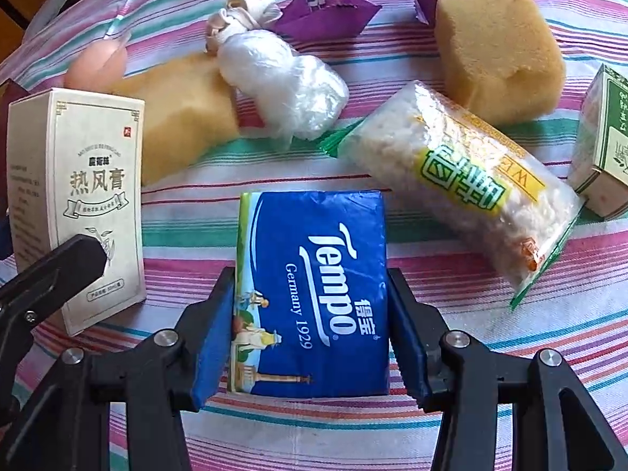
**How wide is the blue Tempo tissue pack at column 311, row 267, for grasping purposes?
(A) 11 mm
(B) 6 mm
(C) 24 mm
(D) 49 mm**
D

